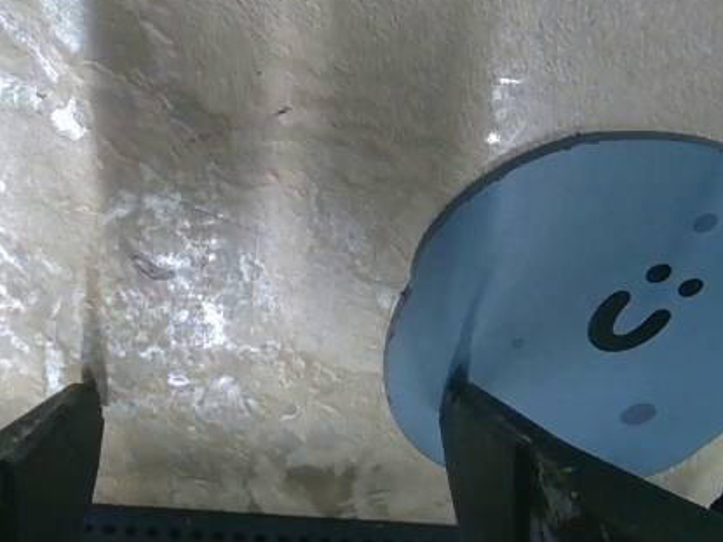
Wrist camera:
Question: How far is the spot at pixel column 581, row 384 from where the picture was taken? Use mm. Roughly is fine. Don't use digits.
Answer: One hundred fifty-three millimetres

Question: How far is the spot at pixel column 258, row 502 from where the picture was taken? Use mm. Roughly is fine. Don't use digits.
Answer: One hundred seventy-two millimetres

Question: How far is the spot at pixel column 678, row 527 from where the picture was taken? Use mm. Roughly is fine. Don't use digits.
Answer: Eighty millimetres

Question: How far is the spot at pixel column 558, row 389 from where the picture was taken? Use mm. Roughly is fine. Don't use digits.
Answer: One hundred fifty-four millimetres

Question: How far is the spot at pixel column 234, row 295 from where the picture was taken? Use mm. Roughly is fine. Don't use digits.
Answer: One hundred thirty-four millimetres

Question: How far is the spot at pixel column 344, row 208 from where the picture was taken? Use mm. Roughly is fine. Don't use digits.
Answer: One hundred twenty-five millimetres

